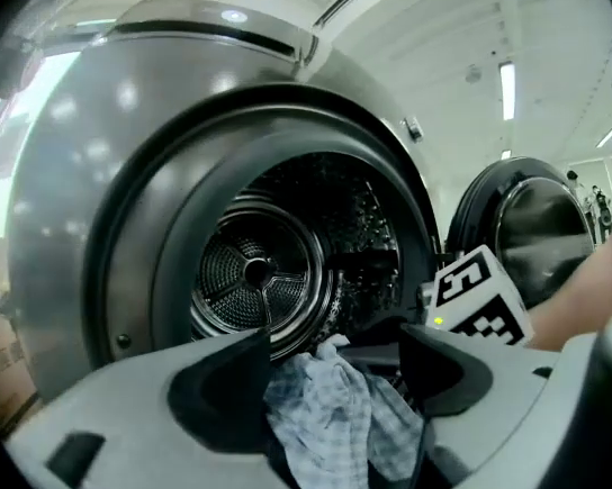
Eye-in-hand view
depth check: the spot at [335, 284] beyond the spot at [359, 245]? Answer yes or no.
yes
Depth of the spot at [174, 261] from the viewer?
Somewhere near 86 mm.
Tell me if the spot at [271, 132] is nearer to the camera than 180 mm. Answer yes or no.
yes
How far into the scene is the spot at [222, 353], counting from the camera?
Close to 73 mm.
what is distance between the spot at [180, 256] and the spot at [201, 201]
About 34 mm.
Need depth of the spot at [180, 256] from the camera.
I'd estimate 88 mm.
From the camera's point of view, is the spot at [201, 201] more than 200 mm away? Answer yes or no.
no
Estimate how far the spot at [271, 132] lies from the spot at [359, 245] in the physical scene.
My estimate is 473 mm.
